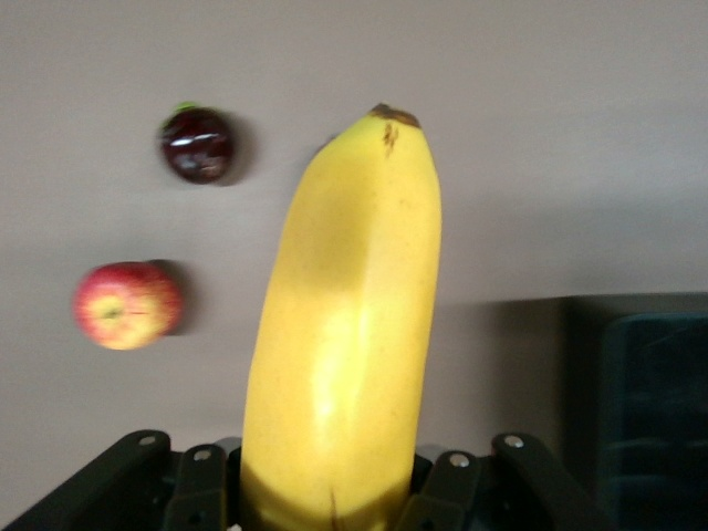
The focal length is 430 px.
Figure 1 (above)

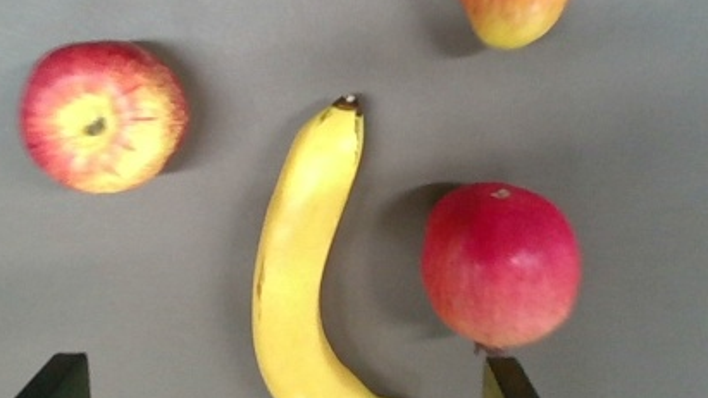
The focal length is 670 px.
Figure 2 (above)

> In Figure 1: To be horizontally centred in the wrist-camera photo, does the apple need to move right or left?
right
